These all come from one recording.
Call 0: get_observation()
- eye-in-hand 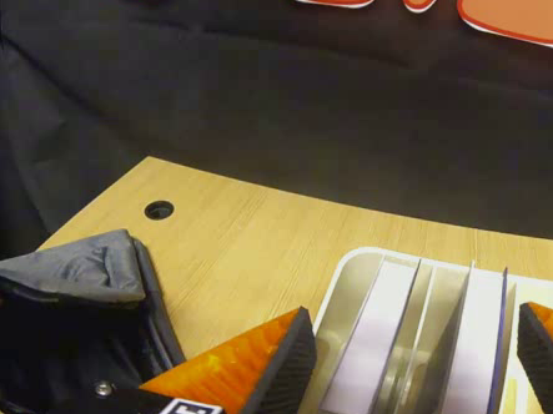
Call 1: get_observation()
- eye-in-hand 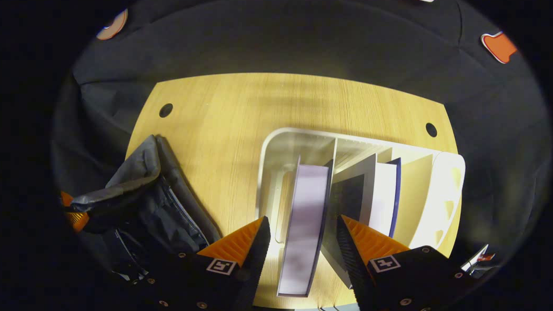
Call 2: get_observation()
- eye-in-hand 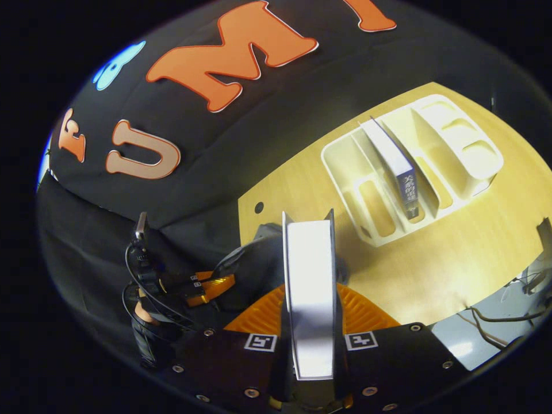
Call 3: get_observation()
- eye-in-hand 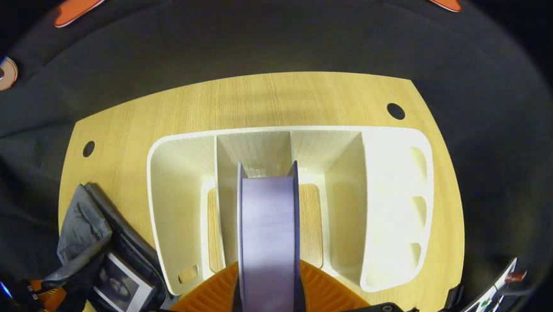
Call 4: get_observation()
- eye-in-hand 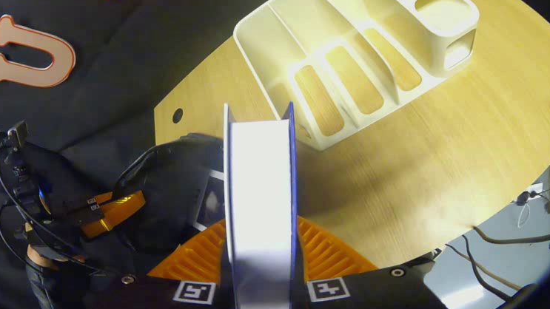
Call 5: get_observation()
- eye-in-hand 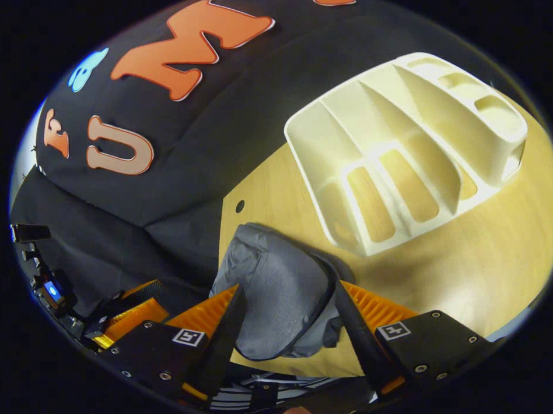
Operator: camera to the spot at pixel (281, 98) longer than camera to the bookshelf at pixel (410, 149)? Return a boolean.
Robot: True
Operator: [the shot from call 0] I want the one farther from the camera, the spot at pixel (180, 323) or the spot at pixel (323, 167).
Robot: The spot at pixel (323, 167)
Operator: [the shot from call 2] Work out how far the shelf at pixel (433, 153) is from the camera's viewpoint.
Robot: About 0.296 m
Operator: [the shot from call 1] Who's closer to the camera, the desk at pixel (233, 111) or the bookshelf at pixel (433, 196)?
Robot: The bookshelf
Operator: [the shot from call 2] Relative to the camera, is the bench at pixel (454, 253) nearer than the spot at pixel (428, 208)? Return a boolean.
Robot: True
